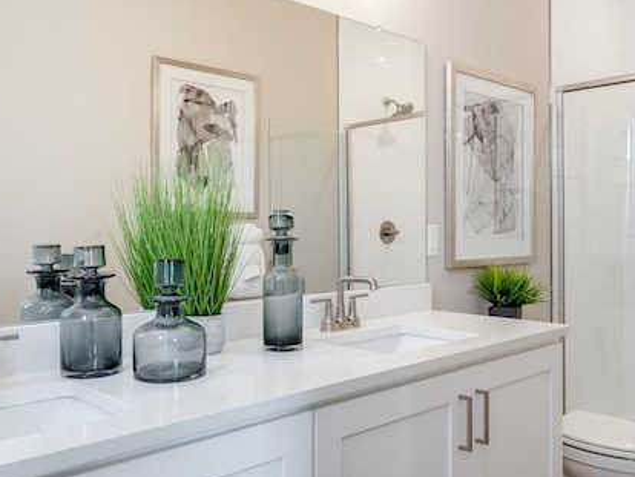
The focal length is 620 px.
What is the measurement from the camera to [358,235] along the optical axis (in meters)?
1.97

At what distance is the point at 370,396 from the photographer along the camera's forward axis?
48.6 inches

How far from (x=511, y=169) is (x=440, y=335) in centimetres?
109

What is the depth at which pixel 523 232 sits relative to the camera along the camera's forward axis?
2639 millimetres

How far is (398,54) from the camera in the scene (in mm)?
2114

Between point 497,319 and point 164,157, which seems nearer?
point 164,157

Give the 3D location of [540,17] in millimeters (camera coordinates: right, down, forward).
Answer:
(1007, -996, 2774)

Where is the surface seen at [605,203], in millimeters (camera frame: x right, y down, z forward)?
(1388, -170, 2952)

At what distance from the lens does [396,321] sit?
6.39 feet

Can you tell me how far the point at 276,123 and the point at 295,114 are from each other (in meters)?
0.07

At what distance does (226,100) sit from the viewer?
1625 millimetres

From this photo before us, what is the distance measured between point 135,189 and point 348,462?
751 mm

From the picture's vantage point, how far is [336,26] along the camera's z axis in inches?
75.3

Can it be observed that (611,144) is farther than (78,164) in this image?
Yes

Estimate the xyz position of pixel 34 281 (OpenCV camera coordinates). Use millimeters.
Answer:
(-571, 87, 1286)

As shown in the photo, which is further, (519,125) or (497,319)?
(519,125)

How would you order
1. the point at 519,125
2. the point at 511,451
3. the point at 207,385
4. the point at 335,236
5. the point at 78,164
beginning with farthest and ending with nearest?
1. the point at 519,125
2. the point at 335,236
3. the point at 511,451
4. the point at 78,164
5. the point at 207,385

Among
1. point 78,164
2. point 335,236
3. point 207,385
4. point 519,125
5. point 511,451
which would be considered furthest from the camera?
point 519,125

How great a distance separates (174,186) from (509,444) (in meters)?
1.06

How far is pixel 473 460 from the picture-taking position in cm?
147

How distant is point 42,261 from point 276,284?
0.50m

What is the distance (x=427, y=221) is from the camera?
87.9 inches

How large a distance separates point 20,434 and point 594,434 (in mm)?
1750
